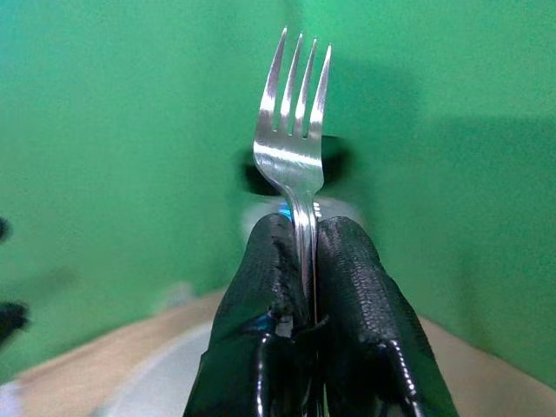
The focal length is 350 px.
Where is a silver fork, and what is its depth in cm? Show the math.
Position in the image: (288, 158)
Opposite edges: (262, 173), (322, 176)
Apparent span = √((322 − 262)² + (176 − 173)²) = 60 px
Physical span ≈ 2.0 cm
Depth = focal length × physical span ÷ apparent span = 350 × 2.0 ÷ 60 = 11.7 cm
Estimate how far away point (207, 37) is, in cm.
31.7
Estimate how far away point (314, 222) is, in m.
0.09
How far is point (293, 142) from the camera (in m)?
0.12
